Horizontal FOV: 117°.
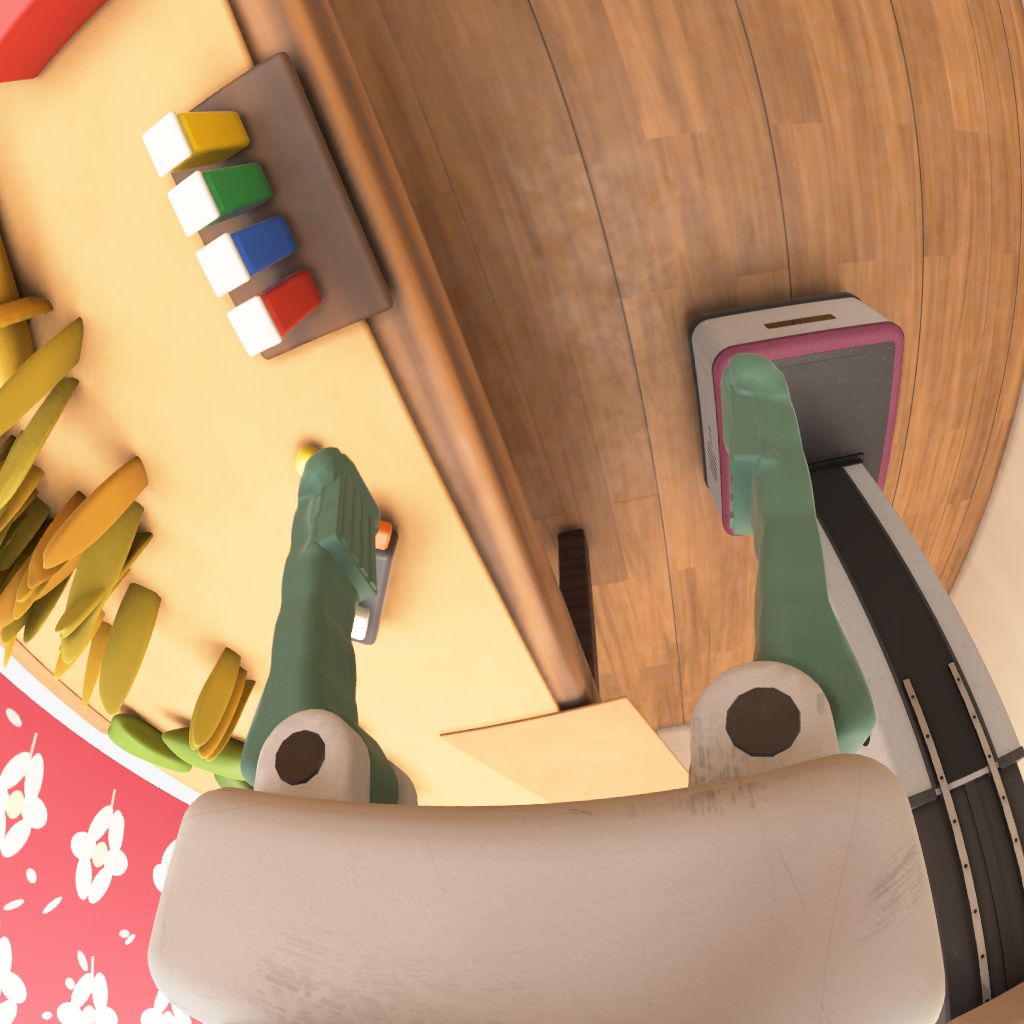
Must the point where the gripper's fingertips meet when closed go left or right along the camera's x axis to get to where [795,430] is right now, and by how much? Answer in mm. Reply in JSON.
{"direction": "right", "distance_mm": 53}

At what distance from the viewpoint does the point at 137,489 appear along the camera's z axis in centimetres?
29.1

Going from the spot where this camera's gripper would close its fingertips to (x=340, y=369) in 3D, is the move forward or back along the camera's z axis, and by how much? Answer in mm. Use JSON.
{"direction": "forward", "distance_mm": 112}

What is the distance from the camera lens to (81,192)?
0.542 ft

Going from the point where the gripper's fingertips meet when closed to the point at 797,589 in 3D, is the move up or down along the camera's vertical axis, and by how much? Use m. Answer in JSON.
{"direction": "down", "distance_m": 0.031}

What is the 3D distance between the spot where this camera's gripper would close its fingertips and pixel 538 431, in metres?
0.989

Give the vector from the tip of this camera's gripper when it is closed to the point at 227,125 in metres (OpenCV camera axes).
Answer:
(-0.125, -0.142, 0.008)

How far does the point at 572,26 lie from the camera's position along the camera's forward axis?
0.558 m

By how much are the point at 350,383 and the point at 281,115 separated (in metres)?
0.143

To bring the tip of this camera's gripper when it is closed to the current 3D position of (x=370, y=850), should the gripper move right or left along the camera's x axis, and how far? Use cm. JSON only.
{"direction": "left", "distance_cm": 2.0}

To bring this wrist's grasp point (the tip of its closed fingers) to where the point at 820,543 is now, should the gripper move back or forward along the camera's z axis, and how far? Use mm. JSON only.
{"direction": "back", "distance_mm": 64}

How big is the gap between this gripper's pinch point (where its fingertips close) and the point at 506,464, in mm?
198

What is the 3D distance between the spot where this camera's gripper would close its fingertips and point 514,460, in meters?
1.034

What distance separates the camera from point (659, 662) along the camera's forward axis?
5.589 feet

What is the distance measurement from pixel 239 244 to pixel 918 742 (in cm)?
77.1

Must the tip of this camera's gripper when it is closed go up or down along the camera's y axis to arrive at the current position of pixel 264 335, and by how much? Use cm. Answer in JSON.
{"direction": "up", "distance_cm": 5.1}

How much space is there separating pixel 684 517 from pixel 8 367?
1313 millimetres

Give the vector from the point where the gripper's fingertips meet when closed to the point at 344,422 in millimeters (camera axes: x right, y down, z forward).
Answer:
(-100, -31, 133)

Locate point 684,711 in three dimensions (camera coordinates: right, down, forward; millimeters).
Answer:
(744, 861, 1966)

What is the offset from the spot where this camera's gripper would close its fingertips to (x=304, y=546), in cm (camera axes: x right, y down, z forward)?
(-5.5, 2.7, -2.3)
